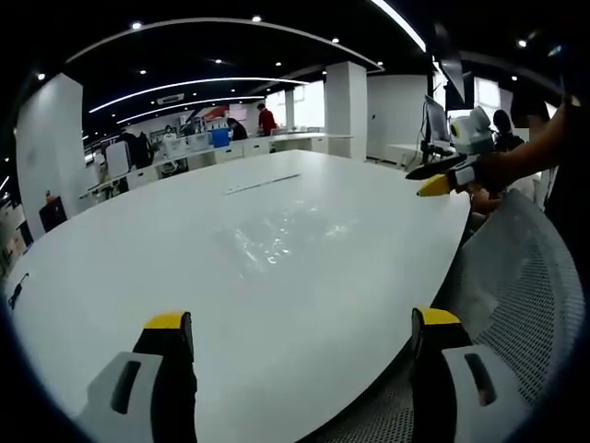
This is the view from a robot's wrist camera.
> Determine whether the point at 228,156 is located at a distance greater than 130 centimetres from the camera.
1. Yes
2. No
1
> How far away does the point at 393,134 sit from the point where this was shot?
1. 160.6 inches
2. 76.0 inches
1
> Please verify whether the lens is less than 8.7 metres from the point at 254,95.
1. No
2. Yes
2
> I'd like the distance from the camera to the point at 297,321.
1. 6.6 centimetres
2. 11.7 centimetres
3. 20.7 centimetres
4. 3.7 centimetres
3
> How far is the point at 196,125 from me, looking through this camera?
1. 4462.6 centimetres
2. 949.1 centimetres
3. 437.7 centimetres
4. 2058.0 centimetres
3
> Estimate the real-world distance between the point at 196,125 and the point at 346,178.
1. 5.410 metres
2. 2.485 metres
1
